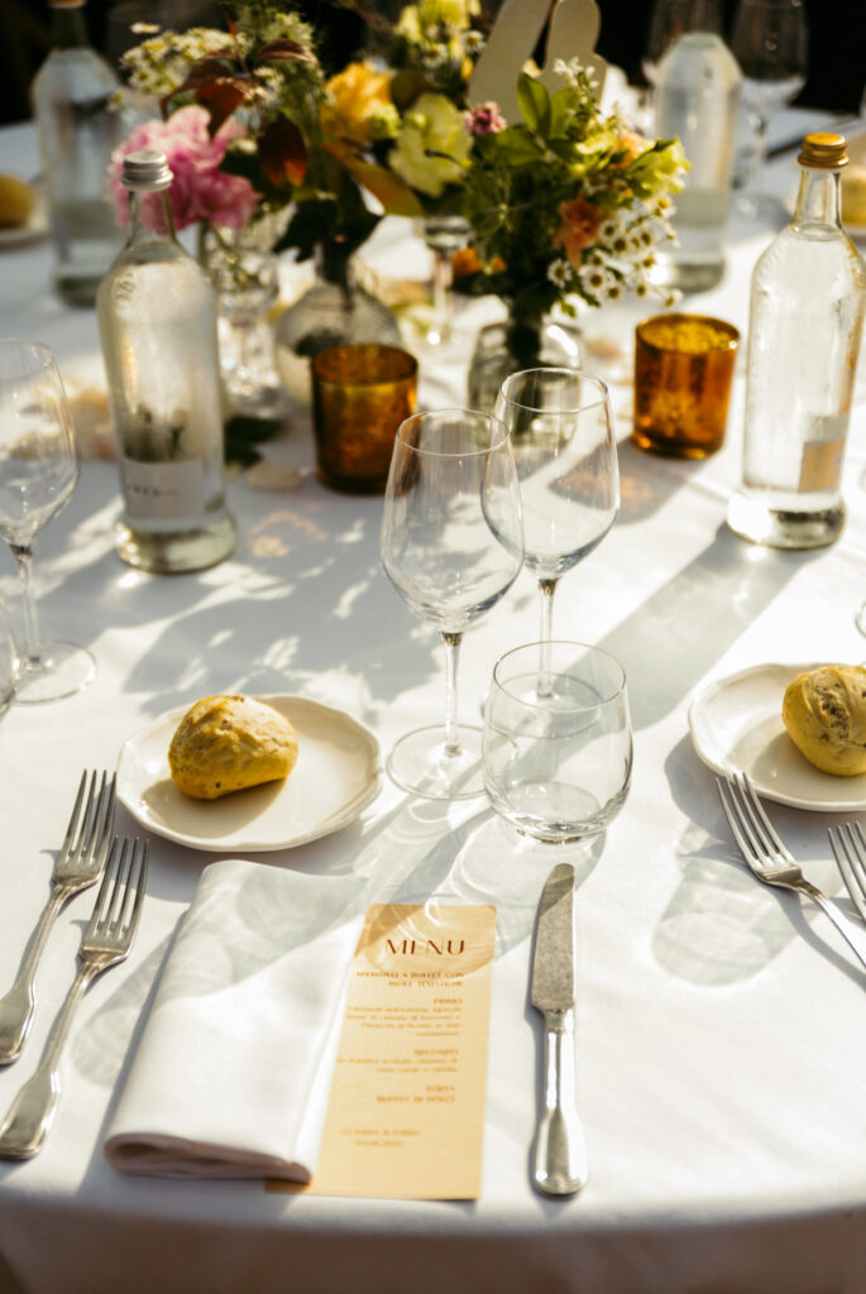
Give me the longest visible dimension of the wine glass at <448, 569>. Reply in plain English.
0.211 metres or so.
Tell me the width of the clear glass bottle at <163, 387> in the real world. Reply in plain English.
About 0.072 metres.
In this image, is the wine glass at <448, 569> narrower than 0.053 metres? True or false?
false
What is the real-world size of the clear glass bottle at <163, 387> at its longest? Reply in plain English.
I'd guess 0.276 metres.
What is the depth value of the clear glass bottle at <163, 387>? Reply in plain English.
Depth: 1.349 metres.
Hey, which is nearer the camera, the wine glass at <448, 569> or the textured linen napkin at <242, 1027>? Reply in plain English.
Closer: the textured linen napkin
